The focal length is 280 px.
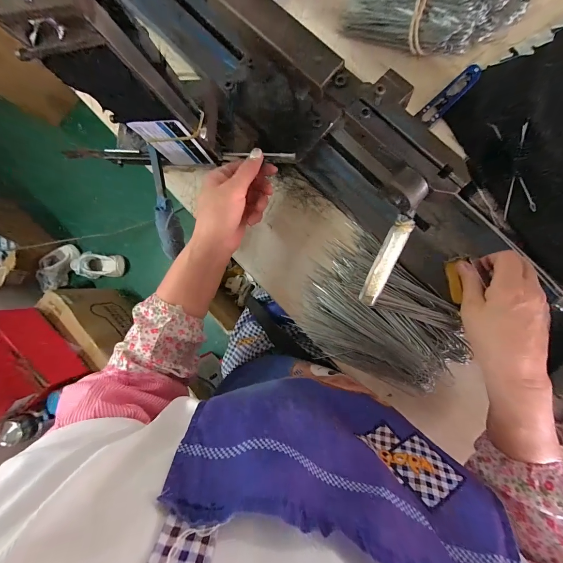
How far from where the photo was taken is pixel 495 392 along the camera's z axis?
0.263 meters

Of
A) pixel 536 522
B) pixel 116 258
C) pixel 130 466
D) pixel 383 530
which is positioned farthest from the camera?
pixel 116 258

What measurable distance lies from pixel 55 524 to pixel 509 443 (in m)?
0.346

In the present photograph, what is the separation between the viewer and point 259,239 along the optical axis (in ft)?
1.365

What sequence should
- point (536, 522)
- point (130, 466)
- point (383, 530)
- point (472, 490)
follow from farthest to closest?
1. point (536, 522)
2. point (472, 490)
3. point (130, 466)
4. point (383, 530)

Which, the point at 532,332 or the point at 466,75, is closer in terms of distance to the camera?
the point at 532,332

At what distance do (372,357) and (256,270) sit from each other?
0.674 ft

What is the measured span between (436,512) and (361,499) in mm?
68

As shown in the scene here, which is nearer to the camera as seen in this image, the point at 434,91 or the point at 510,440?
the point at 510,440

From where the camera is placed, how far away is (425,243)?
0.337m

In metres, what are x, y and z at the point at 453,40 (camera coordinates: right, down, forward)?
(0.218, -0.304, 0.343)

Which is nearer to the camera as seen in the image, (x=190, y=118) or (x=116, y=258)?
(x=190, y=118)

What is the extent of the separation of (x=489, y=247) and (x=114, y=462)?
382 mm

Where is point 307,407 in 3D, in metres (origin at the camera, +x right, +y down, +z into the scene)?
(0.023, 0.109, 0.239)

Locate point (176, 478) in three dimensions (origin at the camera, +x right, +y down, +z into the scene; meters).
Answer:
(-0.062, 0.118, 0.168)

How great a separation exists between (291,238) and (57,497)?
336 millimetres

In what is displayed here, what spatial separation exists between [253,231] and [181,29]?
291mm

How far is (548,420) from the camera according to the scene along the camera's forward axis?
0.803 feet

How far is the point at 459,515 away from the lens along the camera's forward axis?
0.191m

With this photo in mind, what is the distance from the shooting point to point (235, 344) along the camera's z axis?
0.514 meters

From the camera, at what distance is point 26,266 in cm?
115.3

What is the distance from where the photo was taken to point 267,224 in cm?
41.0

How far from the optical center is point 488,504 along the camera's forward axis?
0.198 m
